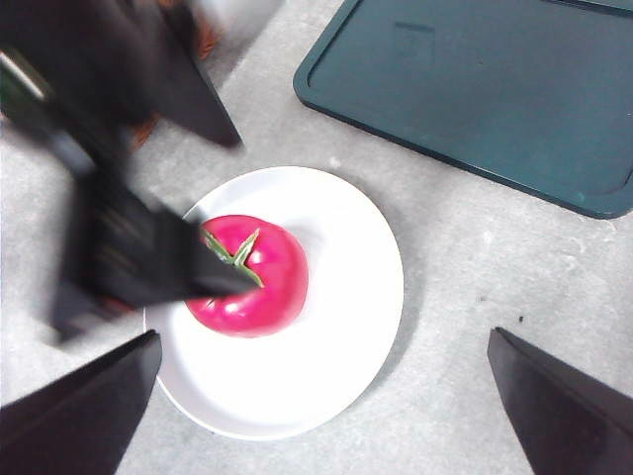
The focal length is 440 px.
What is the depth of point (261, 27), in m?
0.417
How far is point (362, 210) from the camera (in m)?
0.306
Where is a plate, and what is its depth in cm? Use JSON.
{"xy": [267, 388], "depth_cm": 29.2}
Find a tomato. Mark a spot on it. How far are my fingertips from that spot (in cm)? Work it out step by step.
Where the fingertips would meet: at (327, 343), depth ≈ 12.3 cm
Tomato: at (260, 247), depth ≈ 26.1 cm
Ahead = object depth - fingertip depth = 26.1 - 12.3 = 13.8 cm
Right of the fingertips ≈ -3.8 cm
Down from the fingertips ≈ -2.3 cm
Straight-line distance = √(ahead² + right² + down²) = √(13.8² + (-3.8)² + (-2.3)²) = 14.5 cm
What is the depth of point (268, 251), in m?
0.261
